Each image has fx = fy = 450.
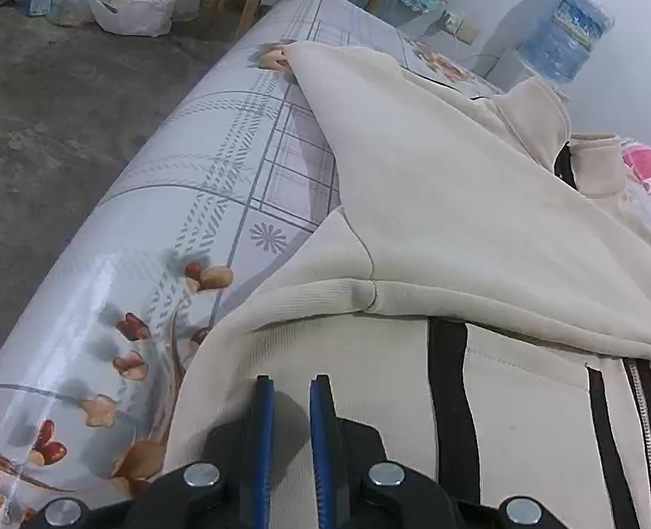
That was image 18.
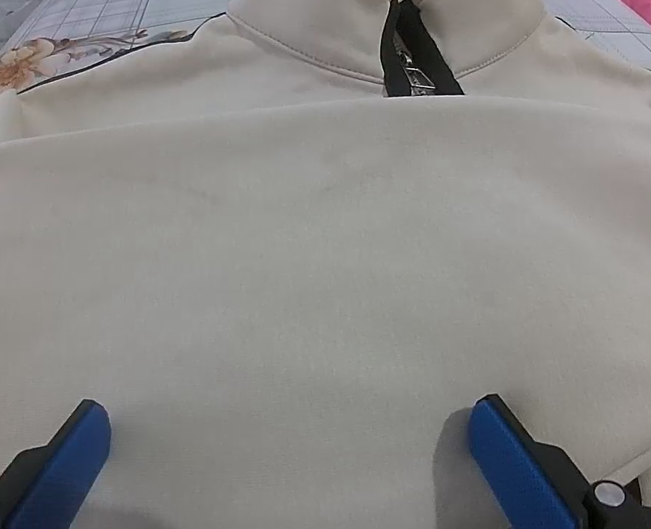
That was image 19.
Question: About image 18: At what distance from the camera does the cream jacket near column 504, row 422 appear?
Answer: 15.3 centimeters

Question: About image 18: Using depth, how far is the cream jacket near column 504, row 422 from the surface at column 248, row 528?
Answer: 12.1 centimeters

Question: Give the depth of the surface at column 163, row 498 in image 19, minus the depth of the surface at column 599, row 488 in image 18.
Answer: -6.0 centimeters

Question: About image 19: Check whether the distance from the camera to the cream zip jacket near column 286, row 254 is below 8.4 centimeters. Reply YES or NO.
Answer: NO

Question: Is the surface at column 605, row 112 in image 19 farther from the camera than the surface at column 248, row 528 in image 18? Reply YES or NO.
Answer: YES

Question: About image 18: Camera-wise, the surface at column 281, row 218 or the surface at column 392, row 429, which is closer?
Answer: The surface at column 392, row 429

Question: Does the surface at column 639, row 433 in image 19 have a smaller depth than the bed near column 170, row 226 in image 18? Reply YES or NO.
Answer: YES

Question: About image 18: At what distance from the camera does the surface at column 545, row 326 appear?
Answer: 18.8 centimeters

